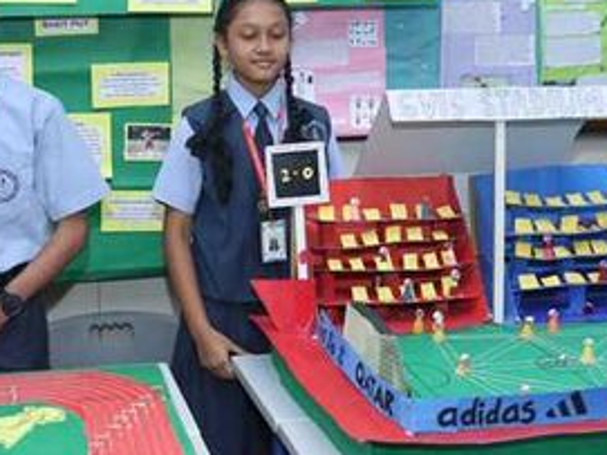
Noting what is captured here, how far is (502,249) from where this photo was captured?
2.24 metres

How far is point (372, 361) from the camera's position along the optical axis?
180cm

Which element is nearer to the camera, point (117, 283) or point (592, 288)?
point (592, 288)

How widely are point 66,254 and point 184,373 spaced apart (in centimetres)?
44

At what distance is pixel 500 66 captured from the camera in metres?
3.29

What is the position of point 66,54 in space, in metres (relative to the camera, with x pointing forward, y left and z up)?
(2.88, 0.65, 0.47)

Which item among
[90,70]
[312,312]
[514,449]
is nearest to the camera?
[514,449]

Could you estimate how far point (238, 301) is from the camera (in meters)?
2.49

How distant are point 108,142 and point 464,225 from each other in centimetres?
113

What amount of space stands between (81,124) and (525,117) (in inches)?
51.3

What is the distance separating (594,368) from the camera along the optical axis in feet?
6.46

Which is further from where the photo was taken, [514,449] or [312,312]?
[312,312]

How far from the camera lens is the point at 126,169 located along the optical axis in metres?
2.99

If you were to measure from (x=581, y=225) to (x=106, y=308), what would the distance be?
1.43m

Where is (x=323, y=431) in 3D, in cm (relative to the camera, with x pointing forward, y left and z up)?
(187, -3, -35)

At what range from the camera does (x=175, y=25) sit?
9.67 feet

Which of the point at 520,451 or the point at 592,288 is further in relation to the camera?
the point at 592,288

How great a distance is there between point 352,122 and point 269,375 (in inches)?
47.3

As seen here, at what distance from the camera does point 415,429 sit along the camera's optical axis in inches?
64.9

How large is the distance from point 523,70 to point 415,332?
139 centimetres

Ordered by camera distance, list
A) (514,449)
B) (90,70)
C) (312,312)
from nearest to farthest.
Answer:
(514,449) → (312,312) → (90,70)

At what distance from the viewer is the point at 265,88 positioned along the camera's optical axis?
97.9 inches

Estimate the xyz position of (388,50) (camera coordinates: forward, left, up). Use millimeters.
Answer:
(3167, -249, 523)
